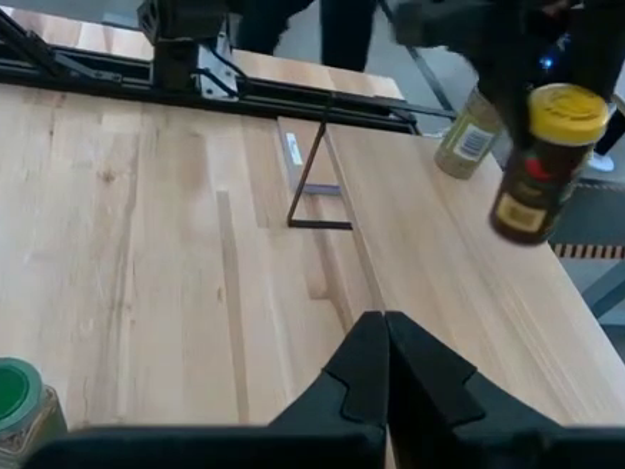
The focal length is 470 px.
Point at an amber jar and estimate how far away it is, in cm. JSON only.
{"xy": [568, 112], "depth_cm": 28.5}
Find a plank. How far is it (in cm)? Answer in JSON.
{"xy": [486, 290], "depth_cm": 37.6}
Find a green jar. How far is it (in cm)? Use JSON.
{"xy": [0, 405], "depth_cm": 25.5}
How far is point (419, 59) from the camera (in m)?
3.025
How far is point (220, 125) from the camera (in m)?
0.653
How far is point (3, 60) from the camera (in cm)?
57.3
